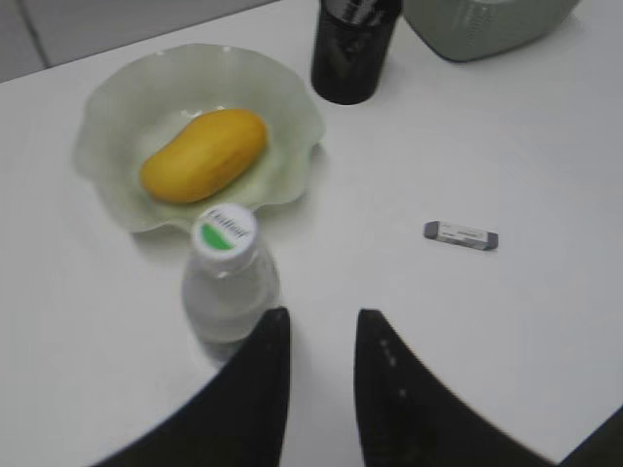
Compute the distance from the fingertips to the mango at pixel <217, 146>. Measure in millimeters. A rough figure will do.
=> 322
What's the camera's distance to the bottle at pixel <230, 284> in millimeters? A rough figure will do.
=> 263
hmm, the bottle at pixel <230, 284>... left of my hand or right?
=> left
